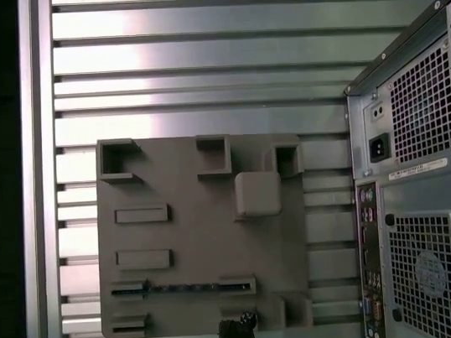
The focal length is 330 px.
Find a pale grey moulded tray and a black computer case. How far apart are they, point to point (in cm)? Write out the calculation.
Pale grey moulded tray: pixel (192, 236), depth ≈ 34.7 cm
Black computer case: pixel (417, 168), depth ≈ 24.4 cm
Gap across the image ≈ 18.4 cm
Depth gap = 34.7 - 24.4 = 10.3 cm
Distance = √(gap across the image² + depth gap²) = √(18.4² + 10.3²) = 21.1 cm
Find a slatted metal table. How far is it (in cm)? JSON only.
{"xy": [200, 93], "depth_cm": 36.3}
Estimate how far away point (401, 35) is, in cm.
25.4
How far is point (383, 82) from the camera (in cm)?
31.1
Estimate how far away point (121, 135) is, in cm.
35.9
